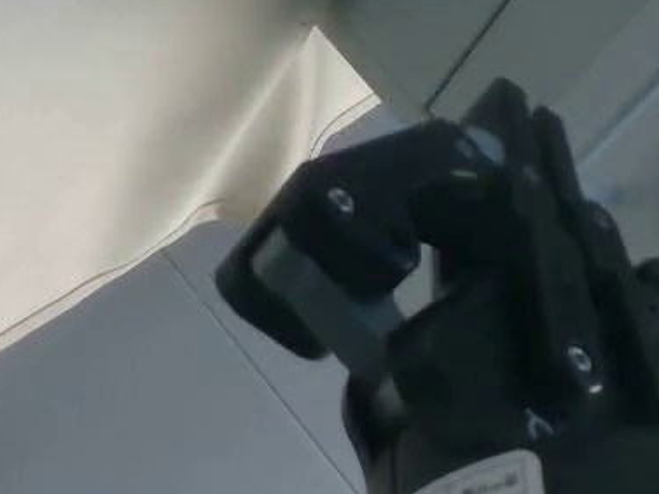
How far apart are the spot at pixel 205,425 and the spot at pixel 371,25 in real space, point to point?
0.850m.

How far from the camera would you say the spot at pixel 180,348 is?
1.351m.

ok so the spot at pixel 539,74 and the spot at pixel 194,198, which one is further away from the camera in this shot
The spot at pixel 194,198.

So is the spot at pixel 371,25 further from the camera than 0.8m, would you say?
No.

Determine whether the spot at pixel 292,18 is positioned farther from the camera than the spot at pixel 161,447.
No.

How far is the spot at pixel 539,74 located from the spot at pixel 194,198?
0.251m.

So how far away from us is the spot at pixel 205,425 in this picture?
1.320m.

